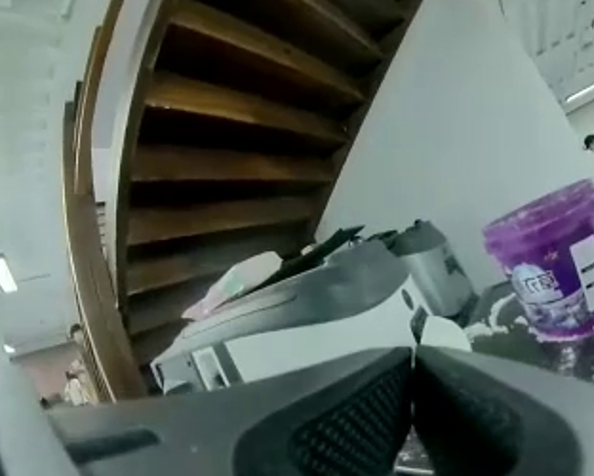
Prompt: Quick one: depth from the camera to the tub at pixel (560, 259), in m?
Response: 0.21 m

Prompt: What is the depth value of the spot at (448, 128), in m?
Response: 1.32 m

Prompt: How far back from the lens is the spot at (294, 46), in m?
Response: 1.24 m

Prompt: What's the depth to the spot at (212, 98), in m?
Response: 1.12 m

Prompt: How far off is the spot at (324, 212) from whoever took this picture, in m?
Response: 1.98 m

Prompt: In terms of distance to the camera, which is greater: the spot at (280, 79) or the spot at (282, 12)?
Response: the spot at (280, 79)

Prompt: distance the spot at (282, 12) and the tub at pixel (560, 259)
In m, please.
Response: 1.31 m

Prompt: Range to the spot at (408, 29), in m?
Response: 1.35 m

